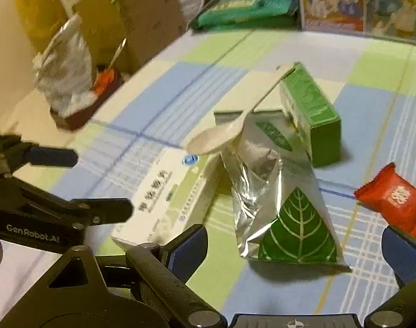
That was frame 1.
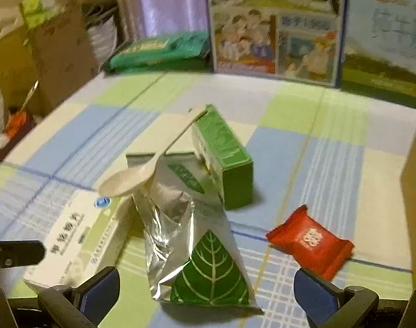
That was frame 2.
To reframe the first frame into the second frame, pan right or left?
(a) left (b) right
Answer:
(b)
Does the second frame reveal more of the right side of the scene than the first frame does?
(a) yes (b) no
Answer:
(a)
